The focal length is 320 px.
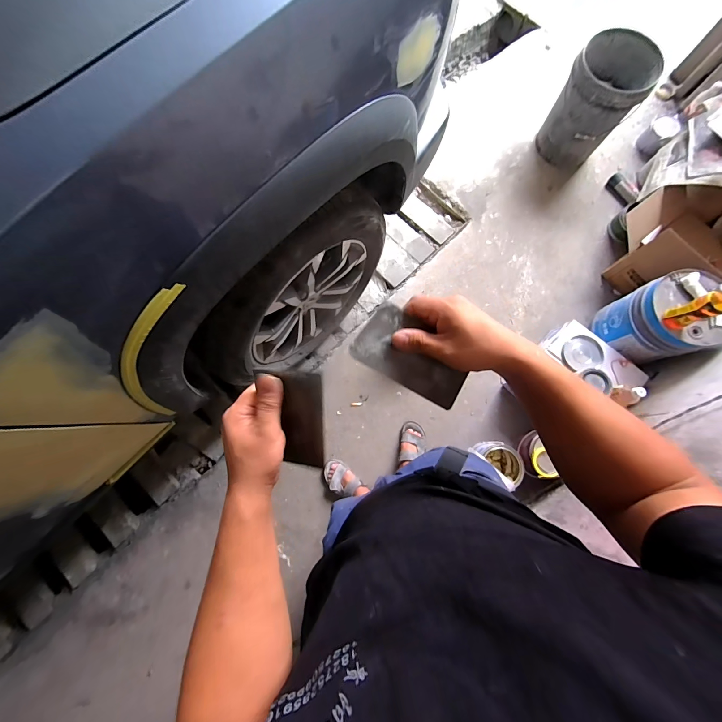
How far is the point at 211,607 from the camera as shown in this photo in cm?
29.5

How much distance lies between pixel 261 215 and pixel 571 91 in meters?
1.569

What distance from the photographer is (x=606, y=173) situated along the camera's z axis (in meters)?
1.546

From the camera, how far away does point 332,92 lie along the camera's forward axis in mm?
914

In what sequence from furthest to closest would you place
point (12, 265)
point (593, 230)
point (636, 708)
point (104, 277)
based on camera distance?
1. point (593, 230)
2. point (104, 277)
3. point (12, 265)
4. point (636, 708)

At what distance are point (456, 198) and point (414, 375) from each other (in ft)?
4.933

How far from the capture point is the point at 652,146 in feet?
5.095

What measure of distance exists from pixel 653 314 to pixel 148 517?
6.651 feet

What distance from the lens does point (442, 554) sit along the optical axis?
0.874ft

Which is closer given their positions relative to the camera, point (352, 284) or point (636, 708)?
point (636, 708)

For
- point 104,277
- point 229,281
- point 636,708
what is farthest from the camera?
point 229,281

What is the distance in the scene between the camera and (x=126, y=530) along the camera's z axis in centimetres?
130.3

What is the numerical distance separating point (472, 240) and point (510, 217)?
233 mm

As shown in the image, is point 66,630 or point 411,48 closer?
point 411,48

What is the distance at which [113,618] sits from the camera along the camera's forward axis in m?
1.225

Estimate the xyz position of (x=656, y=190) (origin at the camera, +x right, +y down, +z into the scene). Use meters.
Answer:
(1.165, -0.671, 1.257)

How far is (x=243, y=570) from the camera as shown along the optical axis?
29.7 centimetres

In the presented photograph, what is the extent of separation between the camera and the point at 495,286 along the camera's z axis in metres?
1.467

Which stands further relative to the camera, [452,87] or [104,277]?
[452,87]

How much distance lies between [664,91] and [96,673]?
3710 millimetres

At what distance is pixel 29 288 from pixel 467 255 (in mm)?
1468

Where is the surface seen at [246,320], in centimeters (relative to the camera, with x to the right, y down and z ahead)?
(-28.2, -9.9, 78.9)

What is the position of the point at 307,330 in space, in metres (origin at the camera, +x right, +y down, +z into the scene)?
(-0.204, -0.115, 1.217)
